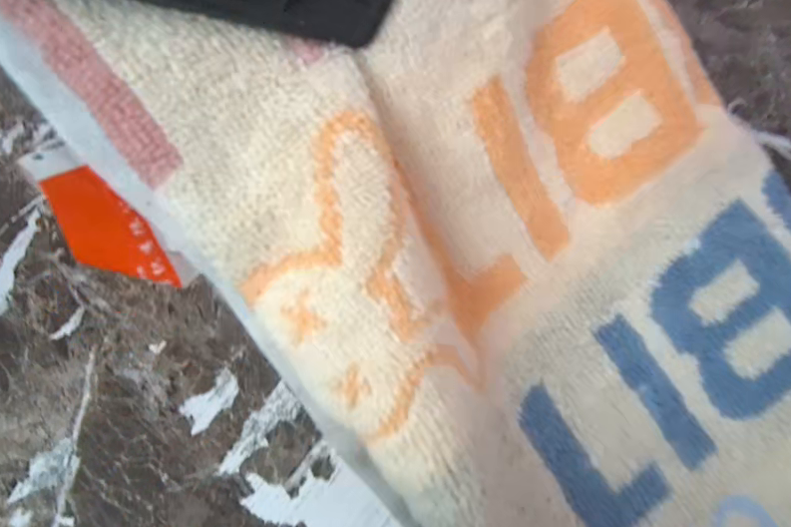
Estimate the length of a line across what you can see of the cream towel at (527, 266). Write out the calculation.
True span ≈ 11.5 cm
Endpoints: (322, 427), (725, 112)
Span in pixels = sqrt((725 - 322)^2 + (427 - 112)^2) = 512 px
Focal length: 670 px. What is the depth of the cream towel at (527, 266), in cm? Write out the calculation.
Distance = focal length * true span / span in pixels = 670 * 11.5 / 512 = 15.0 cm
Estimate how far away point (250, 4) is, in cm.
11.3
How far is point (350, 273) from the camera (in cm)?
12.4
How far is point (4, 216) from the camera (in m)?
0.316
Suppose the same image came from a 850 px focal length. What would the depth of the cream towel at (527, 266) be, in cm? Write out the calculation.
Distance = focal length * true span / span in pixels = 850 * 11.5 / 512 = 19.1 cm
